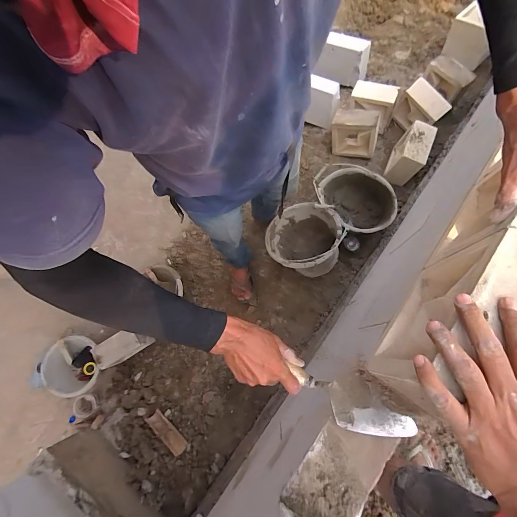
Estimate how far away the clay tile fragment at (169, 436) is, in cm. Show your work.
Opposite edges: (151, 415), (183, 452)
Physical span ≈ 19.8 cm
Span in pixels = √((183 − 151)² + (452 − 415)²) = 49 px
Focal length ≈ 300 px
Depth = focal length × physical span / span in pixels = 300 × 19.8 / 49 = 121.2 cm
